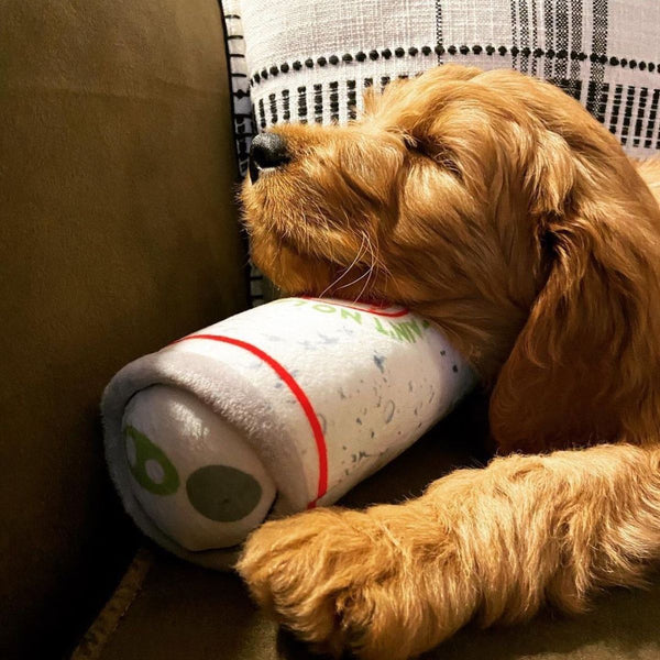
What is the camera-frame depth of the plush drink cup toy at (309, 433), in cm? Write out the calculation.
Opposite edges: (128, 516), (433, 326)
Actual span across the view ≈ 14.0 cm
Span in pixels = √((433 - 128)² + (516 - 326)²) = 359 px
Focal length ≈ 950 px
Depth = focal length · actual span / span in pixels = 950 · 14.0 / 359 = 37.0 cm
